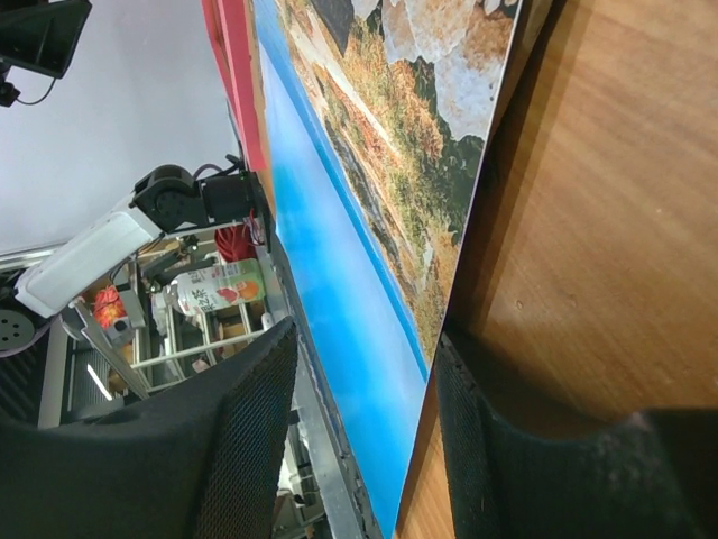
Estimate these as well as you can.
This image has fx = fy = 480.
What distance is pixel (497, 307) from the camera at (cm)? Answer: 11.1 cm
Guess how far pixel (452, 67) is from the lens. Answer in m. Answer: 0.098 m
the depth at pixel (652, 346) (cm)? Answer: 6.9 cm
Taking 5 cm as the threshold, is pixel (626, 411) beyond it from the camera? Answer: yes
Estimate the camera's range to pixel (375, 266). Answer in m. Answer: 0.187 m
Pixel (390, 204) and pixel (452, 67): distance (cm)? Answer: 6.0 cm
